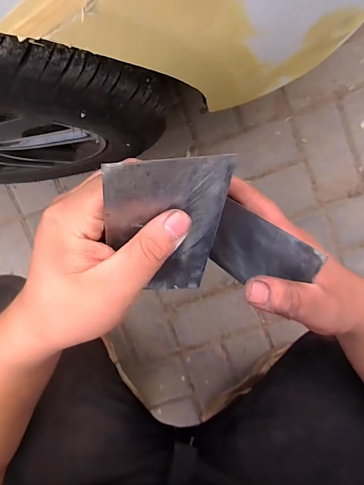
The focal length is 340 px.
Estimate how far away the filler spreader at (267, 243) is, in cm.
26.3
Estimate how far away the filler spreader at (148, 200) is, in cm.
22.5
